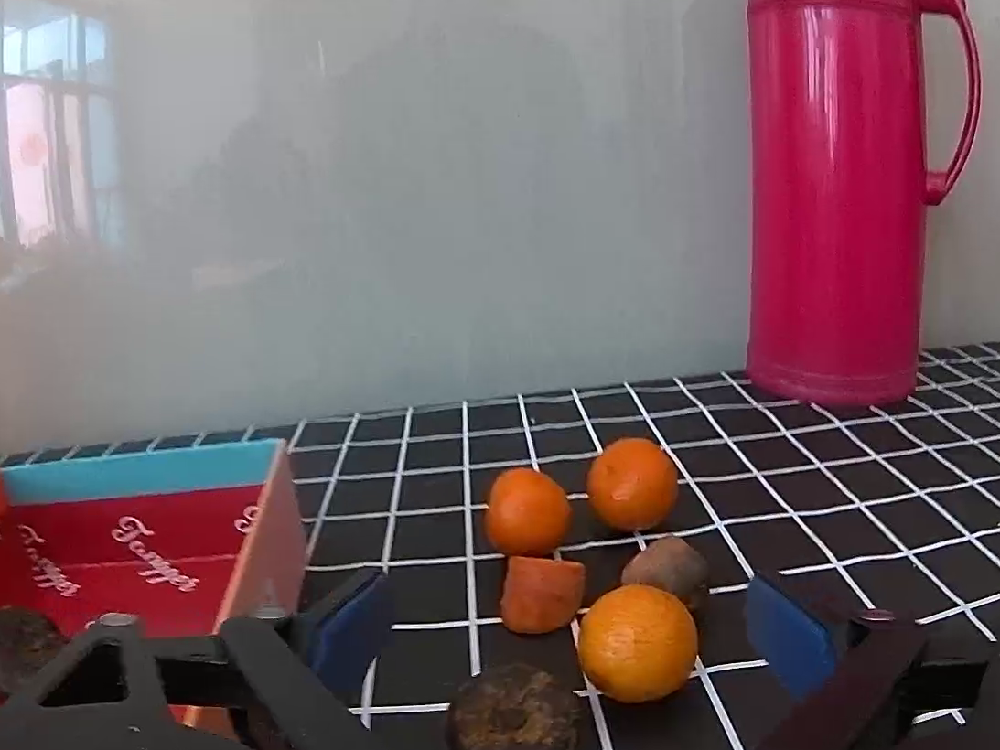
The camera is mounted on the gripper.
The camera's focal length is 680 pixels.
The vertical direction in the picture that takes the tall pink thermos jug to the dark brown fruit at column 512, row 718 is down.
the location of the tall pink thermos jug at column 843, row 181 relative to the orange at column 639, row 636, in camera left/right, up/down, forward/back: 0.159 m right, 0.221 m up and 0.207 m forward
the depth move for the dark brown fruit at column 512, row 718 to reach the tall pink thermos jug, relative to the camera, is farther
direction to move the dark brown fruit at column 512, row 718 to reach the tall pink thermos jug, left or right: right
